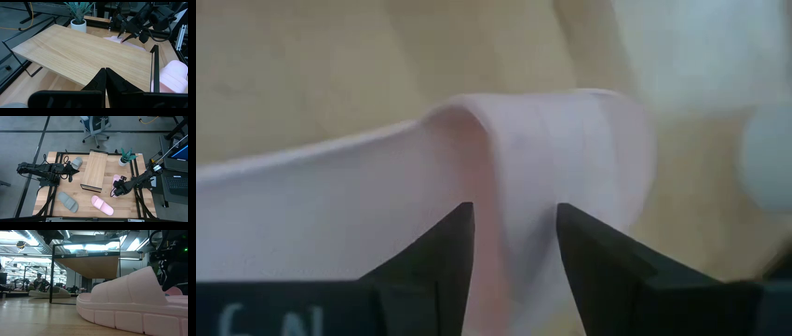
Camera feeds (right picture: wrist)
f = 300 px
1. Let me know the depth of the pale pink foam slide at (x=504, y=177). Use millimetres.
118
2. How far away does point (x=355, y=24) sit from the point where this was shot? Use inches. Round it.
5
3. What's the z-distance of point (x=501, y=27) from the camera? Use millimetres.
165
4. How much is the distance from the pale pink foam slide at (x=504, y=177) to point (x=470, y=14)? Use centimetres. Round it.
9
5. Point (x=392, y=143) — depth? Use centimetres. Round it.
14
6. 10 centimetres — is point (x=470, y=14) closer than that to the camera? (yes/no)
no
